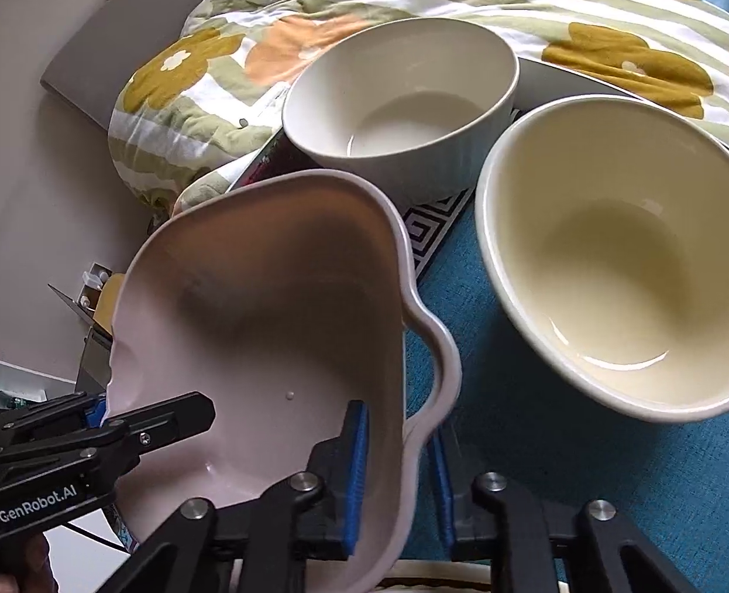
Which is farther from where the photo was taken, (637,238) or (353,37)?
(353,37)

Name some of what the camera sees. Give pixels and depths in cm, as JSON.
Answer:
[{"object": "blue cloth", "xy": [656, 460], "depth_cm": 9.6}, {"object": "white bowl", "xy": [401, 98], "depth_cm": 19.1}, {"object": "cream bowl", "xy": [635, 280], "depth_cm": 11.7}]

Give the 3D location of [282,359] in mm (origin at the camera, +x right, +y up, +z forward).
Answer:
(-40, -30, 168)

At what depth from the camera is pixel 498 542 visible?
56 millimetres

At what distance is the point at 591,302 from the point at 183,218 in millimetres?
180

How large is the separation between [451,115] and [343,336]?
0.13 metres

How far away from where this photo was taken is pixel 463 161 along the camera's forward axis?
0.14 metres

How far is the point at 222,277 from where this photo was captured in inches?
6.66

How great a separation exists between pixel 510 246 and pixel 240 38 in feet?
2.73

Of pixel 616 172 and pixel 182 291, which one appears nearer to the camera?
pixel 616 172

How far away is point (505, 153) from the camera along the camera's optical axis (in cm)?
10.3

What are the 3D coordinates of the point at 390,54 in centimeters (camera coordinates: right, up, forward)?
(1.2, 13.8, 16.9)

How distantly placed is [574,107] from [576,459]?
0.13 metres

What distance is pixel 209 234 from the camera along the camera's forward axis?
0.15 metres

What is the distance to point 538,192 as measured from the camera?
0.386 feet

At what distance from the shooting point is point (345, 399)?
14.8cm

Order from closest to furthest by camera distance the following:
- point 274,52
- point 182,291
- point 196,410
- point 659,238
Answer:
point 659,238 < point 196,410 < point 182,291 < point 274,52

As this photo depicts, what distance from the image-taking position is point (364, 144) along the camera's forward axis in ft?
0.64
